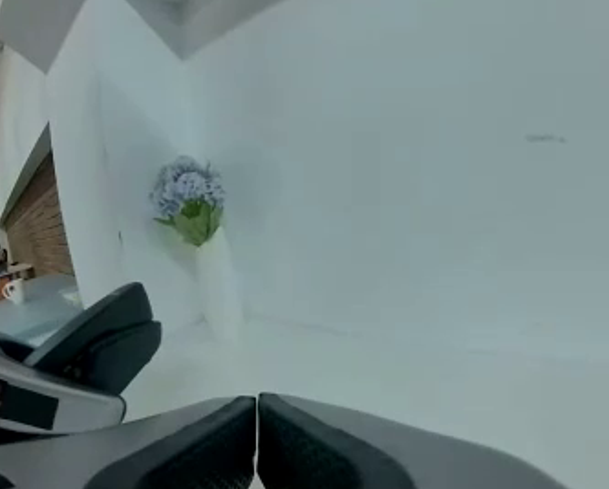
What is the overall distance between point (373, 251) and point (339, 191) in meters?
0.103

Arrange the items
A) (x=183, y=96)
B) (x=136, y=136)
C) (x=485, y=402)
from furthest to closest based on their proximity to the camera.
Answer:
(x=183, y=96) > (x=136, y=136) > (x=485, y=402)

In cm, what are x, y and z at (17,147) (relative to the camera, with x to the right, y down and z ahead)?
(-165.8, -61.0, 106.6)

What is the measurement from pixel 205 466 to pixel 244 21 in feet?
1.955

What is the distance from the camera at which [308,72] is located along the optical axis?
393 mm

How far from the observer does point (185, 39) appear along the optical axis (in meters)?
0.489

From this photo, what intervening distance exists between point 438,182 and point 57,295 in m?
1.378

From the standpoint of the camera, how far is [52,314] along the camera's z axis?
695 mm

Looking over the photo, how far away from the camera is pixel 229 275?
452mm

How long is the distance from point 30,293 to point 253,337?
1.315 m

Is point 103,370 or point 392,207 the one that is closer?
point 103,370

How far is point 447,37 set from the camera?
296mm

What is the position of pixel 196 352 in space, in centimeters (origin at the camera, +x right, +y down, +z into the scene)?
(-18.2, 18.6, 42.8)

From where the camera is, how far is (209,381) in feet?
1.157

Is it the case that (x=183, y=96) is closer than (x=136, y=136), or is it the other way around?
(x=136, y=136)

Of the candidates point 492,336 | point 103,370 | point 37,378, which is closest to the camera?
point 37,378

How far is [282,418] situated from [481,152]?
366 mm

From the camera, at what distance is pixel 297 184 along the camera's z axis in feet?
1.460

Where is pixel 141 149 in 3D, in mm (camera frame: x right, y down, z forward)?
(-293, -179, 439)

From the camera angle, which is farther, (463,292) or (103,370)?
(463,292)

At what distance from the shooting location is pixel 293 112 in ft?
1.377

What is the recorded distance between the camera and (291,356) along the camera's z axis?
0.407 m

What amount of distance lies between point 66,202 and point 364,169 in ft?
2.338
